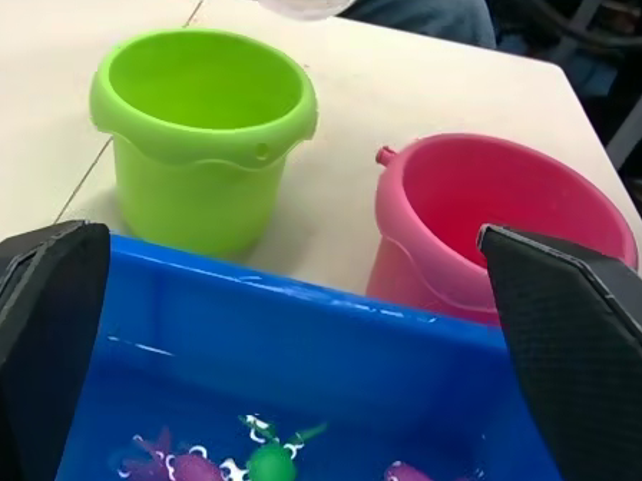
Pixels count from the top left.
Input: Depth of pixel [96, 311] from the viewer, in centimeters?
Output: 9.2 centimeters
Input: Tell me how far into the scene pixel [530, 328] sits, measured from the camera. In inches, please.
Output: 3.5 inches
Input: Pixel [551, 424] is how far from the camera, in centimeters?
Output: 8.2 centimeters
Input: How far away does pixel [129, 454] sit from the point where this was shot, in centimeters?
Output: 19.9 centimeters
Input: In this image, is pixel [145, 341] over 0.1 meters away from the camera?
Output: yes
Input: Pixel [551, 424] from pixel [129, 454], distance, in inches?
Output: 6.4 inches
